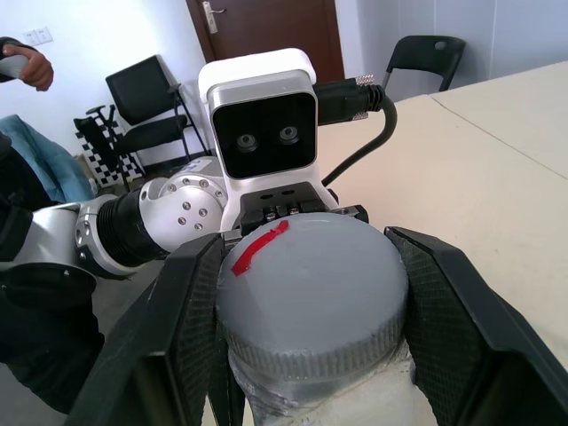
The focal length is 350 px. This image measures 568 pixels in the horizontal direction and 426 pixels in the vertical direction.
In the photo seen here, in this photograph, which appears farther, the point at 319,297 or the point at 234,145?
the point at 234,145

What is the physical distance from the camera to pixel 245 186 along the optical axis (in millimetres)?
163

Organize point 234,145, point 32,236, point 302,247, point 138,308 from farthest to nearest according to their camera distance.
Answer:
point 32,236 > point 234,145 > point 302,247 > point 138,308

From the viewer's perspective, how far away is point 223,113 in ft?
0.421

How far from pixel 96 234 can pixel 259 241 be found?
0.681 feet

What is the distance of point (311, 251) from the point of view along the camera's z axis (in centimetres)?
8.9

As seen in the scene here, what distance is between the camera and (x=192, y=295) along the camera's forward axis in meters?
0.068

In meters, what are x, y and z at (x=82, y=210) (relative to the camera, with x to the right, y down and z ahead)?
(-0.152, -0.001, 0.271)

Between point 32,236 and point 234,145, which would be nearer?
point 234,145

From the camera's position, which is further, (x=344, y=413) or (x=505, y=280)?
(x=505, y=280)

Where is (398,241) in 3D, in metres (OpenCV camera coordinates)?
(0.032, 0.008, 0.093)

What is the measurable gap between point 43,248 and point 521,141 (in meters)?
0.519

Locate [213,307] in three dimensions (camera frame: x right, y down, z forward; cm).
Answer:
(-1.5, 2.3, 8.3)

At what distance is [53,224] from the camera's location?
25.9 centimetres

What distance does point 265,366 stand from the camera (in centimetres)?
7.4

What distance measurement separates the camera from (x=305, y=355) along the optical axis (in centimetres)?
6.9

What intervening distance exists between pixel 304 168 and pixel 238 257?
80 mm

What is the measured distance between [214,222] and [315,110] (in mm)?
128

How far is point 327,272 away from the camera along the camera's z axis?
8.4cm

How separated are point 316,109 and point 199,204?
12.8cm

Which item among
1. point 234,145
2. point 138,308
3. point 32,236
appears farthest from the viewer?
point 32,236

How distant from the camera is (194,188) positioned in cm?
23.9

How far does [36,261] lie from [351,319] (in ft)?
0.833
